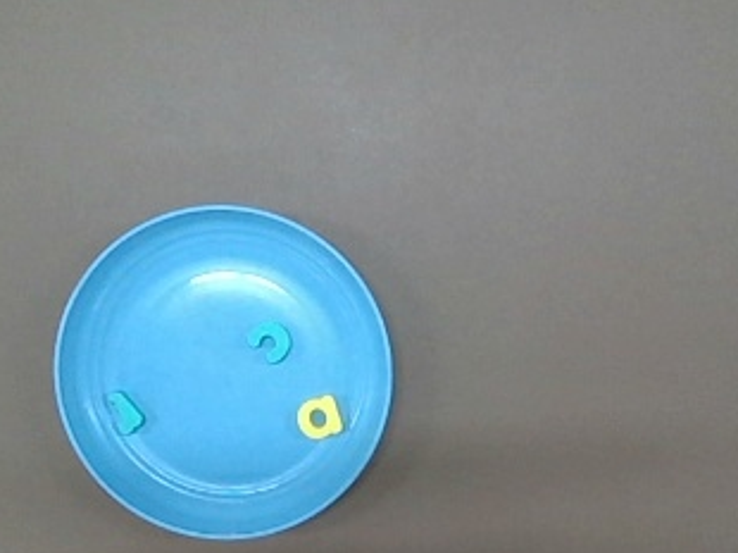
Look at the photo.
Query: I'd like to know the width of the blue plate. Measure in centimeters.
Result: 20.1
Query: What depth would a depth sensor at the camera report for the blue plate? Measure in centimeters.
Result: 56.7
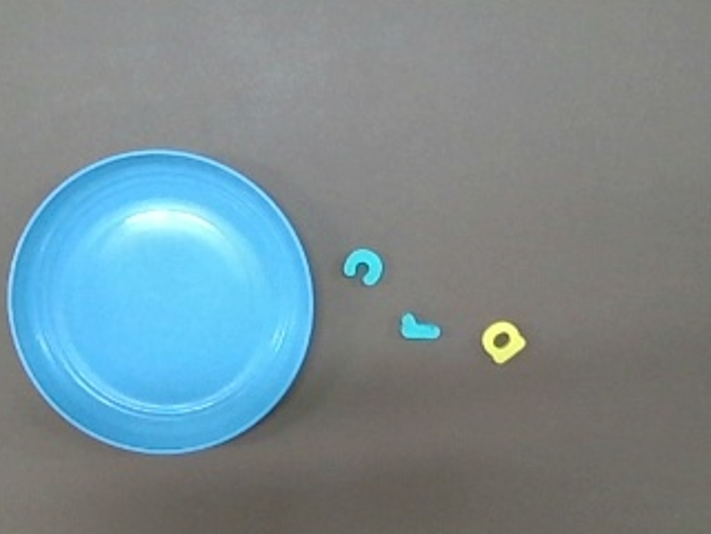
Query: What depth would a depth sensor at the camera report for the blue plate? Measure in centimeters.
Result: 57.7
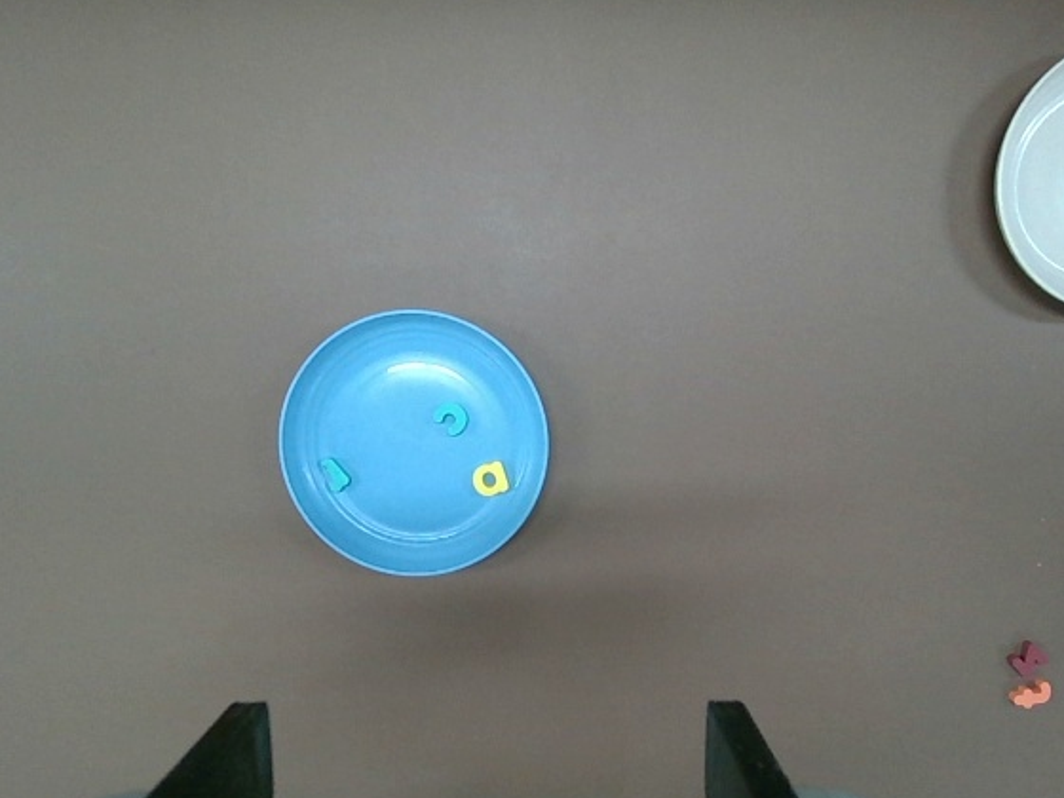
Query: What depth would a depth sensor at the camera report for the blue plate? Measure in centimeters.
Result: 55.6
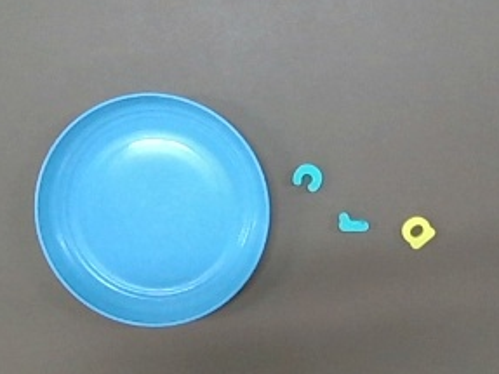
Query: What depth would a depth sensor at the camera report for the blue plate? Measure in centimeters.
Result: 58.6
